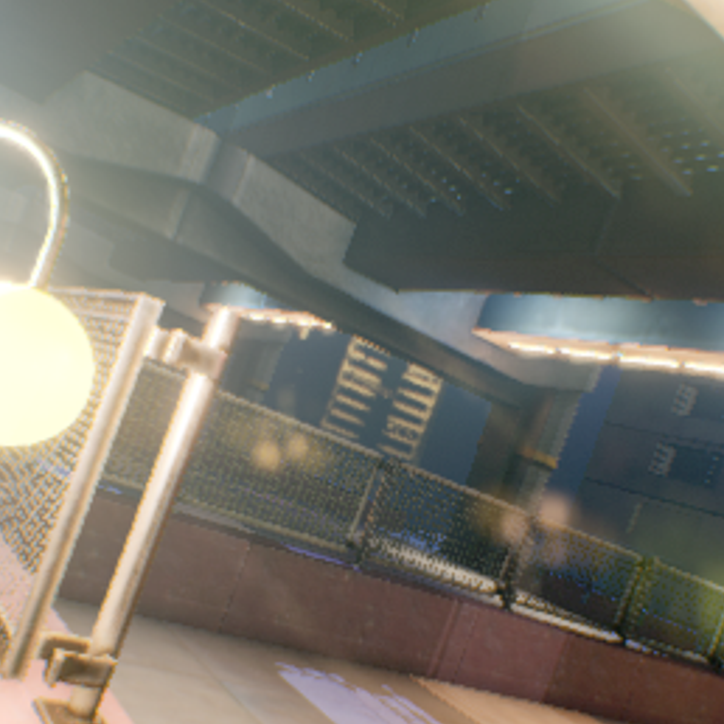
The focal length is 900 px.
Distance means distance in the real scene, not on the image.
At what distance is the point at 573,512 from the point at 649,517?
14.7 ft

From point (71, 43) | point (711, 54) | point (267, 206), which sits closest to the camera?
point (711, 54)

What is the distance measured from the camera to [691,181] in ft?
56.4

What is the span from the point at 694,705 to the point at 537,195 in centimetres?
1164

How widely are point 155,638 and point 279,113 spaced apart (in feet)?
68.5

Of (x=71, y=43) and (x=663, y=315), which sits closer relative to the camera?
(x=71, y=43)

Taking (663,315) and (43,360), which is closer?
(43,360)

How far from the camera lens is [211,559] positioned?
328 inches

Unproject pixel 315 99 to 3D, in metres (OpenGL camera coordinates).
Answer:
(-1.14, 6.56, -24.36)

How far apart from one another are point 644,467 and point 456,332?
55.9ft

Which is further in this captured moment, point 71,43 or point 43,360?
point 71,43

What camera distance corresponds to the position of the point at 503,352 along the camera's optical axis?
3106 centimetres

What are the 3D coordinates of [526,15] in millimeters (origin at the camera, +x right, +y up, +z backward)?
(3045, 6189, -17371)

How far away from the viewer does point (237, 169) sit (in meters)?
25.8

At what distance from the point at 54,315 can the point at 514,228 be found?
20.3 m

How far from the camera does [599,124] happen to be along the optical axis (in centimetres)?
1710

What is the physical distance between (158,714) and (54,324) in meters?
4.76

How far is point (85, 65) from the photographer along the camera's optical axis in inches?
757

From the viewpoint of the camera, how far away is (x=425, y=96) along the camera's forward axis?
19.5 metres

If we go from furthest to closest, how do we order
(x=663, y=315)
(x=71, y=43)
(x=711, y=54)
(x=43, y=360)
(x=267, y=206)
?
(x=267, y=206) > (x=663, y=315) > (x=71, y=43) > (x=711, y=54) > (x=43, y=360)

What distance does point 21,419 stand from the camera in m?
1.51

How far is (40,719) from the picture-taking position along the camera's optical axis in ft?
8.22

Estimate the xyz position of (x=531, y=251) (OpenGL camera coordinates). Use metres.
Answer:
(3.81, 2.32, -20.38)
